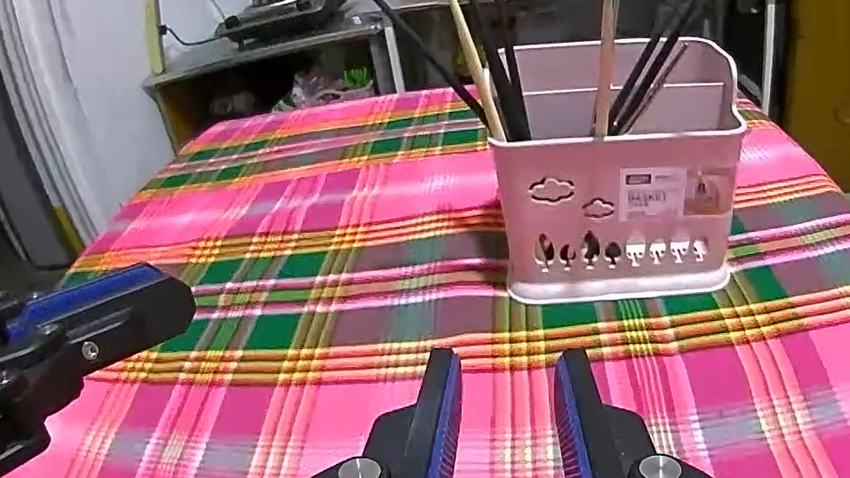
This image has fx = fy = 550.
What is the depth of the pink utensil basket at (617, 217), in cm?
31.8
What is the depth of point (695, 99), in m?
0.320
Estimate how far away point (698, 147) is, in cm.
28.6
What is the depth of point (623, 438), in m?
0.090
